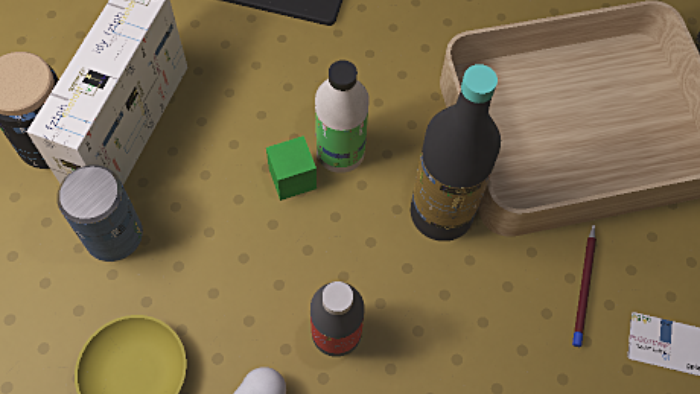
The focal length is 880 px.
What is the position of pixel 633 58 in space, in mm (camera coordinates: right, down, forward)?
(372, -181, 1139)

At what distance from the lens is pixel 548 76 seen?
1.125 meters

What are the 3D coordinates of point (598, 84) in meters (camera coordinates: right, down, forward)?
(0.320, -0.145, 1.122)

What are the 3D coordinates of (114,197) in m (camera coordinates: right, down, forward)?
(-0.241, -0.001, 0.916)

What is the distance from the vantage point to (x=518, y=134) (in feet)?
3.577

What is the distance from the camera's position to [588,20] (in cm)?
109.9

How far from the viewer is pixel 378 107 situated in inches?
43.51

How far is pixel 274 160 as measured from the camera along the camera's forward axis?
1.009 m

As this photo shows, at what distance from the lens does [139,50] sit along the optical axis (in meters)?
0.960

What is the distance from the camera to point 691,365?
3.219 ft

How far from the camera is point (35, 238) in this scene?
1.027 meters

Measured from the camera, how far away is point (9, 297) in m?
0.998
